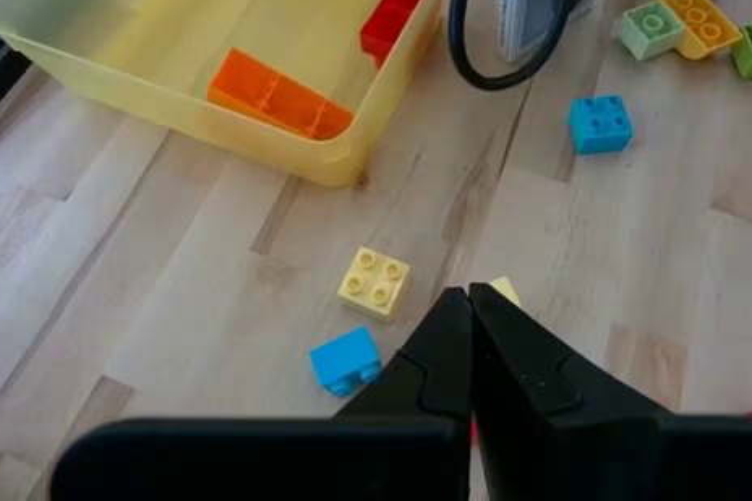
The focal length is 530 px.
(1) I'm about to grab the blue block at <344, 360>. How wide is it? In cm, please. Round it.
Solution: 3 cm
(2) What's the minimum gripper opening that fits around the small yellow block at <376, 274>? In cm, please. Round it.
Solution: 3 cm
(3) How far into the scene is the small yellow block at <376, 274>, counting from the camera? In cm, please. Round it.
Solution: 30 cm
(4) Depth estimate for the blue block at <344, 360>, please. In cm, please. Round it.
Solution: 26 cm
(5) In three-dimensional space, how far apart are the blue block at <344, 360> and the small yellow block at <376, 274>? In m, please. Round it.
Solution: 0.05 m
